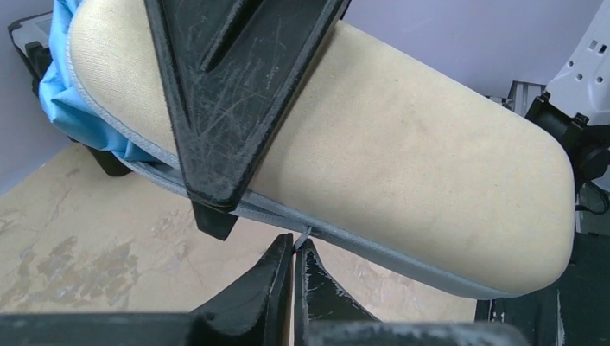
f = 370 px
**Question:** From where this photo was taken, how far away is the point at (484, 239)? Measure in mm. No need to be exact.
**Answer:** 116 mm

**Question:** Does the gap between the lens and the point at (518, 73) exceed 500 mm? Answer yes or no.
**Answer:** Yes

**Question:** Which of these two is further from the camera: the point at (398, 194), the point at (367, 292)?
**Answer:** The point at (367, 292)

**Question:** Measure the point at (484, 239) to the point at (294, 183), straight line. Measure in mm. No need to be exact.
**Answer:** 63 mm

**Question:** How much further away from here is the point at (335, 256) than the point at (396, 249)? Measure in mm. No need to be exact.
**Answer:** 340 mm

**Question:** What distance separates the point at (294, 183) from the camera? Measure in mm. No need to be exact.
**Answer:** 109 mm

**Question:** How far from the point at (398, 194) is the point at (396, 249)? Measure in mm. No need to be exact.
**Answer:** 19 mm

